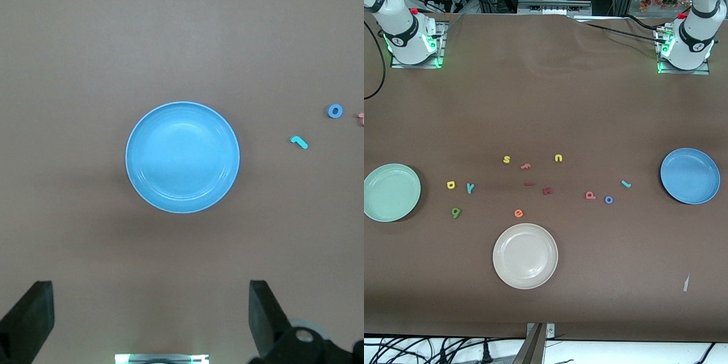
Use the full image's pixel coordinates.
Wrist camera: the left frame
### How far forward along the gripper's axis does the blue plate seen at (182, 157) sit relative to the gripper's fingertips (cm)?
Roughly 43.2 centimeters

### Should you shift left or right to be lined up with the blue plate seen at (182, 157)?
Right

